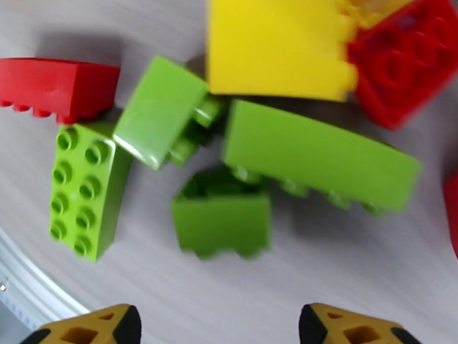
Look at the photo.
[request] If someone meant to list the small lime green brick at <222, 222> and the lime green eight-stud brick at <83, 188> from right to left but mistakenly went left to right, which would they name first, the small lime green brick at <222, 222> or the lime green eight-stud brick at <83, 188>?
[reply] the lime green eight-stud brick
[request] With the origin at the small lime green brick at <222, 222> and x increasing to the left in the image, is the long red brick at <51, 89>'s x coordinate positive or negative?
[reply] positive
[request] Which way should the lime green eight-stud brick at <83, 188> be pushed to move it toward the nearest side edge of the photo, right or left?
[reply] left
